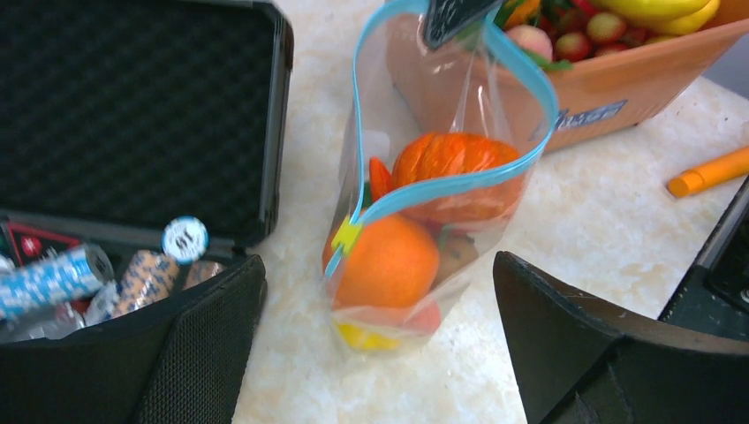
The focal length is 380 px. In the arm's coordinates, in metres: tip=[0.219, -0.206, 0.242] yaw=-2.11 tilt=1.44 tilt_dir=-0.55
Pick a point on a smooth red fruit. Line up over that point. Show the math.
Smooth red fruit: at (607, 26)
Going straight down, the gripper lands at: (373, 372)
Offset right in the image ≈ 0.250 m
Offset up in the image ≈ 0.330 m
Image right, in the arm's axes = (cos(yaw), sin(yaw)) = (cos(-2.11), sin(-2.11)) = (-0.513, -0.858)
Image up, in the arm's axes = (-sin(yaw), cos(yaw)) = (0.858, -0.513)
Move = offset right × image right + offset up × image up = 0.250 × (-0.513, -0.858) + 0.330 × (0.858, -0.513) = (0.155, -0.384) m
Goal = tip + move = (0.219, -0.206) + (0.155, -0.384) = (0.374, -0.590) m
Distance to move = √(0.155² + (-0.384)²) = 0.414 m
Lined up before moving (within 0.02 m)? 0.414 ≥ 0.02, so no
